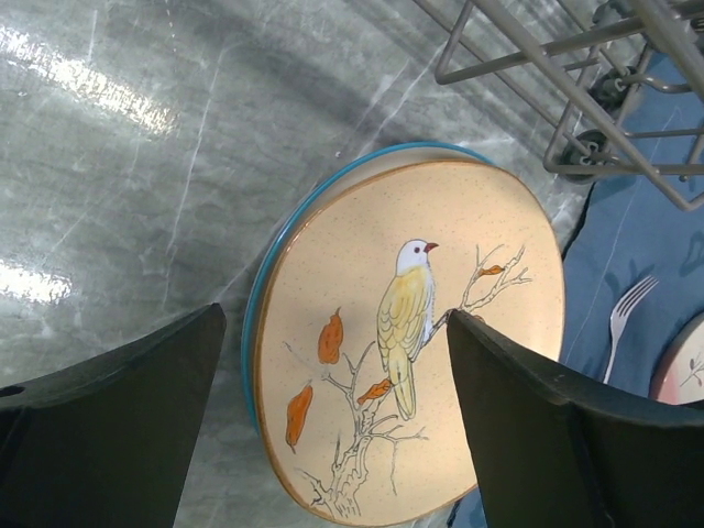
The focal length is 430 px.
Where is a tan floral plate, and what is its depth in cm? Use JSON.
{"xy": [421, 241], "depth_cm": 23.1}
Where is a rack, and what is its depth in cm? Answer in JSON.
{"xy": [600, 153], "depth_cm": 26.6}
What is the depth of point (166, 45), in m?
0.178
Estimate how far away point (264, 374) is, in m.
0.188
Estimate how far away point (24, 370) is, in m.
0.174
